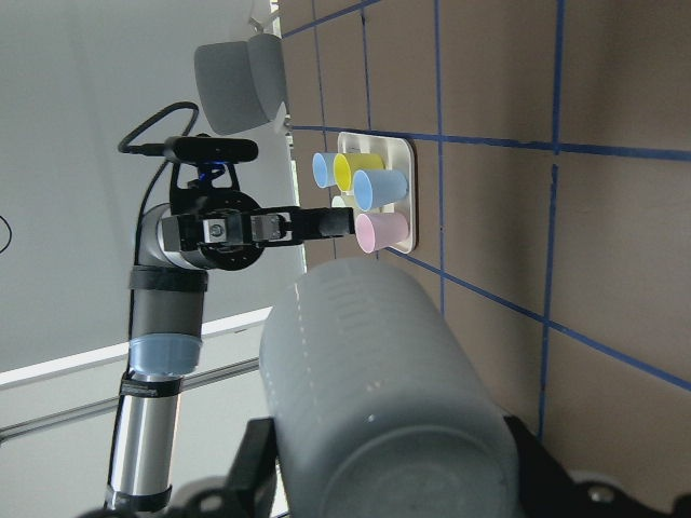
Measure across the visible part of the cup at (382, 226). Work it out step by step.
True size ≈ 6.6 cm
Edges: (382, 213), (382, 247)
Apparent size = 247 − 213 = 34 px
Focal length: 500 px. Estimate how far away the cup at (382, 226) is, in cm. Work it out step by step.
Distance from the camera = focal length × true size / apparent size = 500 × 6.6 / 34 = 97.1 cm
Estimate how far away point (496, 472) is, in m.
0.118
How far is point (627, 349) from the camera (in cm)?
58.5
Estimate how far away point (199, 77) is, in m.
2.077
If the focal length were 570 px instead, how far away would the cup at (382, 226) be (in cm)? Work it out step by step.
Distance from the camera = focal length × true size / apparent size = 570 × 6.6 / 34 = 110.6 cm
